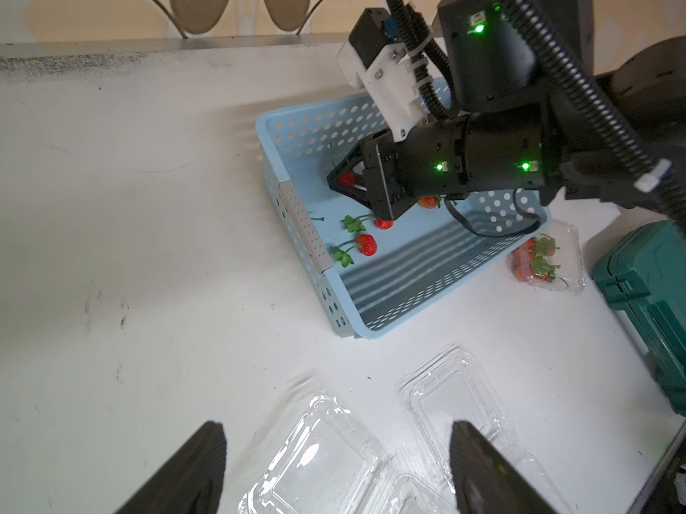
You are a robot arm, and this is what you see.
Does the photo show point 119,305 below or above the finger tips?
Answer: Above
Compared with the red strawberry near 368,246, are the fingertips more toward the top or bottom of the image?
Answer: Bottom
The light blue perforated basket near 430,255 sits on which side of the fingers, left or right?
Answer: Right
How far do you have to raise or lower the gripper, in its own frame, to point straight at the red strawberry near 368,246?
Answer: Down: 4.9 cm
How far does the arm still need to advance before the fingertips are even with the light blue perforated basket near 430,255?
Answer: 28.5 cm
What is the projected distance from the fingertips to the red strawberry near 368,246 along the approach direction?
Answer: 25.5 cm
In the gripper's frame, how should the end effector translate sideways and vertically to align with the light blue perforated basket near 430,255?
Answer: Right: 11.7 cm, down: 7.4 cm
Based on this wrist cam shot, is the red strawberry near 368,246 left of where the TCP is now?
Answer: No
